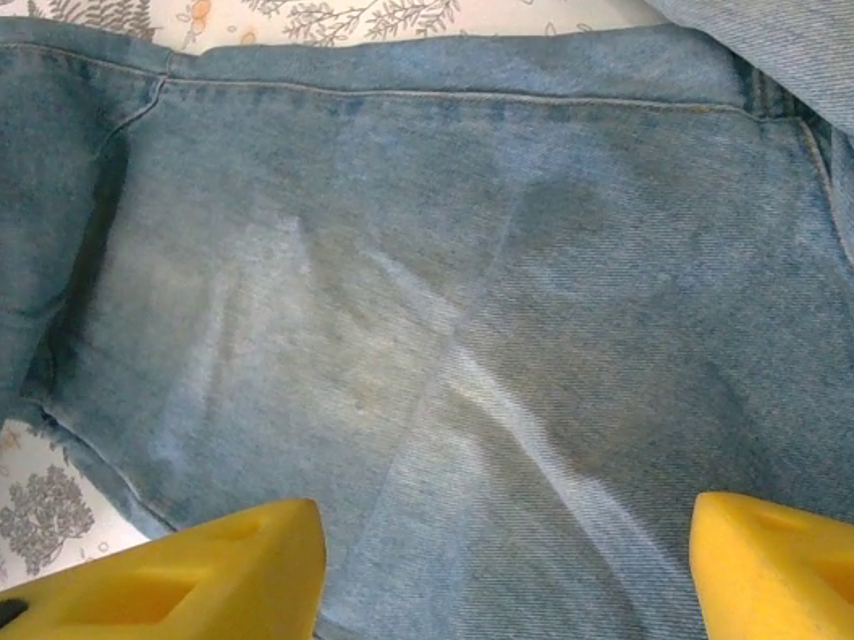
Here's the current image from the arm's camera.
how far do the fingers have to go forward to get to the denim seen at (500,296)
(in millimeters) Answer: 158 mm
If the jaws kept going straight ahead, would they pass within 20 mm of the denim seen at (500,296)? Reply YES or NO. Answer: NO
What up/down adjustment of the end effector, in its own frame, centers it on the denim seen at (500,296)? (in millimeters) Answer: 38 mm down
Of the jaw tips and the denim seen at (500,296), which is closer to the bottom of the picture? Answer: the jaw tips
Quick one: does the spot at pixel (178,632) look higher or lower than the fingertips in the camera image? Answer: lower
